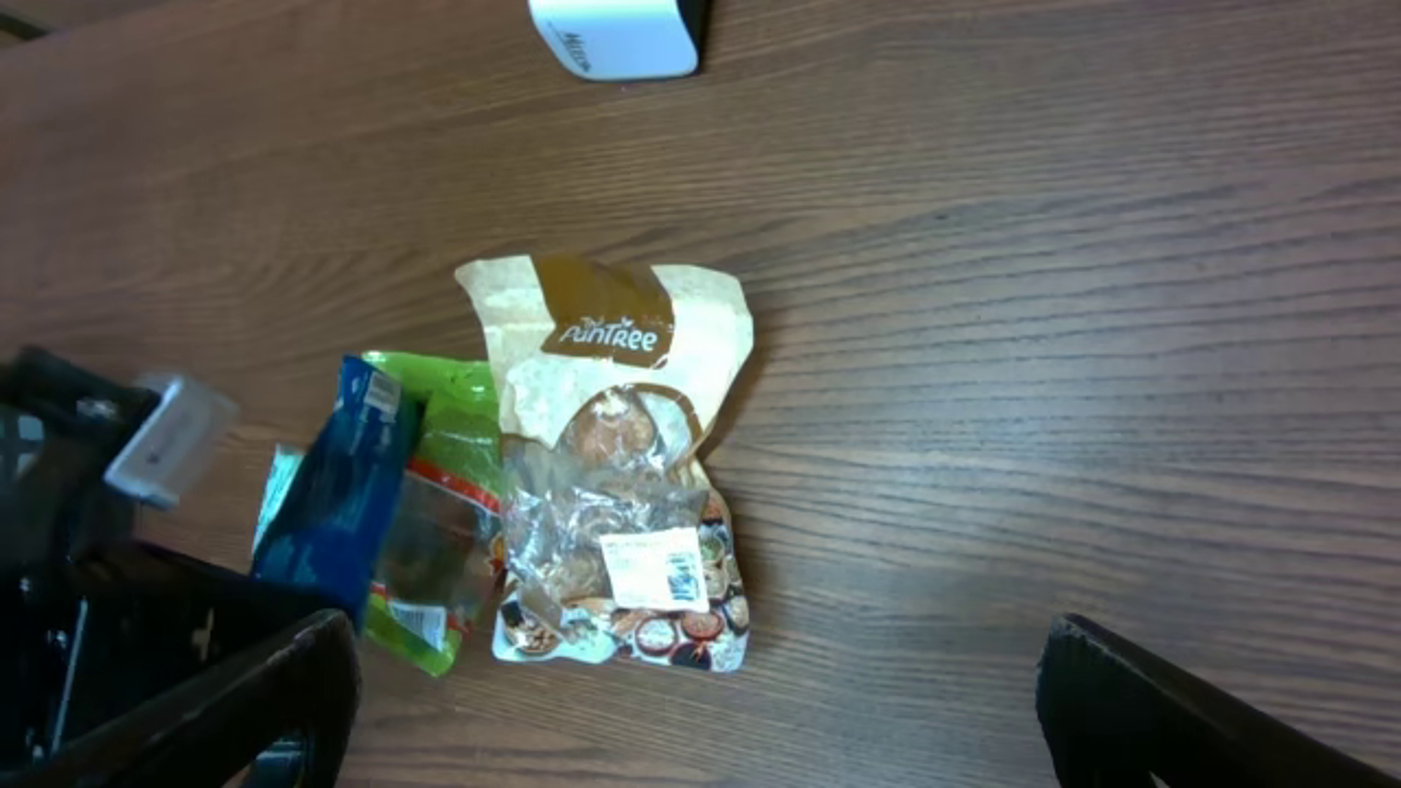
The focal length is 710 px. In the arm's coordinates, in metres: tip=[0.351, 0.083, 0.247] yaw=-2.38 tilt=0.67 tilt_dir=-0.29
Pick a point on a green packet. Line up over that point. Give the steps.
Green packet: pixel (427, 526)
Where the gripper would land: (896, 538)
Offset right in the image ≈ -0.241 m
Offset up in the image ≈ 0.002 m
Image right, in the arm's axes = (cos(yaw), sin(yaw)) = (cos(-2.38), sin(-2.38)) = (-0.724, -0.690)
Image up, in the arm's axes = (-sin(yaw), cos(yaw)) = (0.690, -0.724)
Move = offset right · image right + offset up · image up = -0.241 · (-0.724, -0.690) + 0.002 · (0.690, -0.724) = (0.176, 0.165) m
Target = tip + move = (0.351, 0.083) + (0.176, 0.165) = (0.527, 0.248) m
Distance to move = √(0.176² + 0.165²) = 0.241 m
Lined up before moving (within 0.02 m)? 0.241 ≥ 0.02, so no
